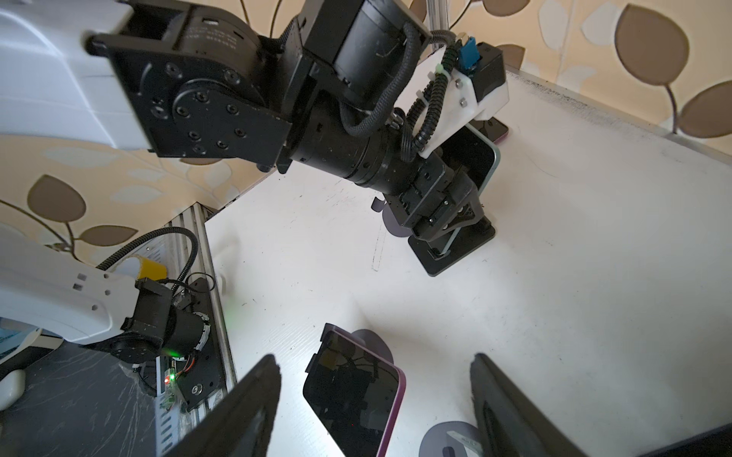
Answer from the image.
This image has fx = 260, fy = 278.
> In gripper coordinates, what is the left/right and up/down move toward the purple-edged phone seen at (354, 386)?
Left 0.7 inches and down 5.5 inches.
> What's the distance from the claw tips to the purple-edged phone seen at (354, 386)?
Approximately 6.5 inches.
